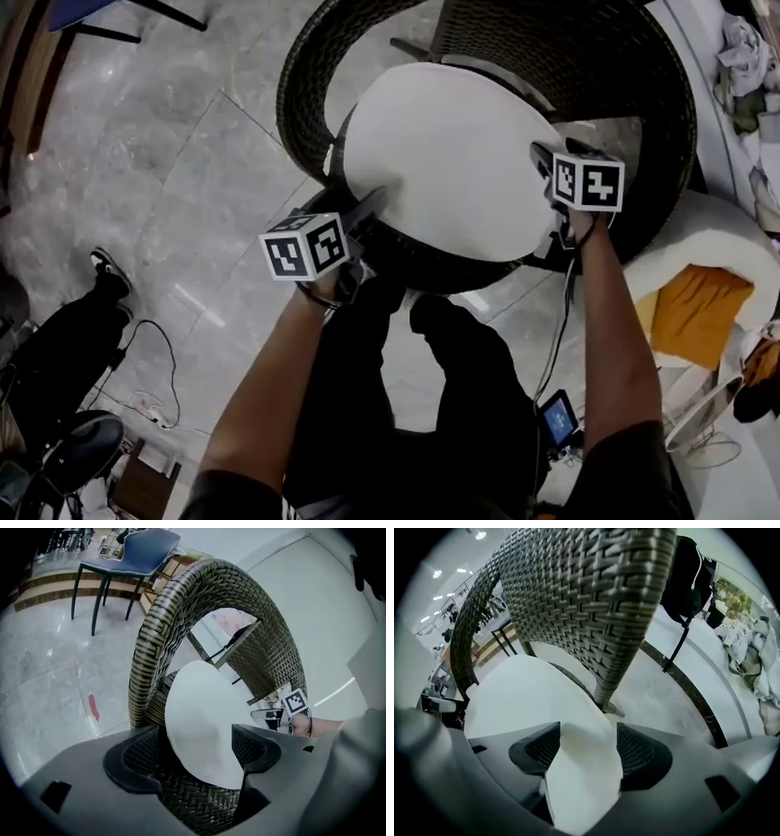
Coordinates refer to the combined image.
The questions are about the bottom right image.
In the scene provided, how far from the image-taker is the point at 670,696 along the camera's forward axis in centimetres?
47.6

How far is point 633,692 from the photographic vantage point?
1.780ft

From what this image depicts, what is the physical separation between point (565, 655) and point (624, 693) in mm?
538

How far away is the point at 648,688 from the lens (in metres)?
0.531

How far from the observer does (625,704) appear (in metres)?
0.520

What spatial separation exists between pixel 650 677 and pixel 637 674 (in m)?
0.093

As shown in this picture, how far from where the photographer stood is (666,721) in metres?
0.427

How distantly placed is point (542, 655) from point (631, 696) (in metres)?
0.795

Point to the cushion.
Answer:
[527, 696]

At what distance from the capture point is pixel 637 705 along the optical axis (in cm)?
50.3

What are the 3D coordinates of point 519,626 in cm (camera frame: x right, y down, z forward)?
(-13.9, -11.2, 14.8)

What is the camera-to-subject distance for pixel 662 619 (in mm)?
384

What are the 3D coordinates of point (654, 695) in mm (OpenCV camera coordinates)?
(439, 97, 504)

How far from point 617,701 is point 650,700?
22.0 cm

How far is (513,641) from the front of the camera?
3.654 feet
